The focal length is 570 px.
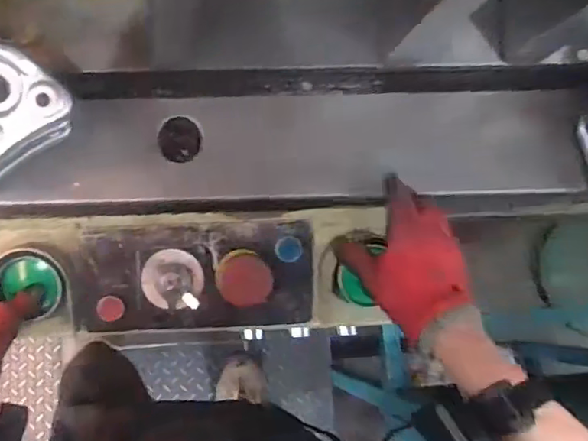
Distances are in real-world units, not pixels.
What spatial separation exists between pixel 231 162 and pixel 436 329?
0.45 metres

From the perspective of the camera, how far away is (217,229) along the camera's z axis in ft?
2.09

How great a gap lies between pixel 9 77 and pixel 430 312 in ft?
1.37

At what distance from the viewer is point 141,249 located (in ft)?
2.00

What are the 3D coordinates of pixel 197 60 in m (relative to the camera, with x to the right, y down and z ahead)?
(-0.104, -0.166, 0.594)

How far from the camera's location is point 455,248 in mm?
542

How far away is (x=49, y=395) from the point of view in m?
0.76

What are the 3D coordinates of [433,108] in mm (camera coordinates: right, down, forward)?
(158, -135, 756)

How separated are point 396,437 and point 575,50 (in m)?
0.46

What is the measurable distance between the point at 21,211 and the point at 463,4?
50.3 cm

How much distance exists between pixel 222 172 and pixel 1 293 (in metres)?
0.40

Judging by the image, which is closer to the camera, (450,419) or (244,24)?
(450,419)

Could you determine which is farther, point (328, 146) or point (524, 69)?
point (328, 146)

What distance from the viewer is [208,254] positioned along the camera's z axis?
0.63 metres

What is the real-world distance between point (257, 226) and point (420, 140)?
0.25m

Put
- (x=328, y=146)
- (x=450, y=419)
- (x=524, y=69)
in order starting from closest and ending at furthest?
1. (x=450, y=419)
2. (x=524, y=69)
3. (x=328, y=146)

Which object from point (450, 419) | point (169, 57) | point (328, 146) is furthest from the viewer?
point (328, 146)

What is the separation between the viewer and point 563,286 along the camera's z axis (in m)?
1.94

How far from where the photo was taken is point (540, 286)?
2.00 meters

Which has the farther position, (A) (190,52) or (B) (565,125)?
(B) (565,125)

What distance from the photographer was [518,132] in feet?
2.55

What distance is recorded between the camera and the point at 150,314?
0.62m

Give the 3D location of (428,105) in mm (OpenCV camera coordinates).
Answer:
(153, -138, 755)
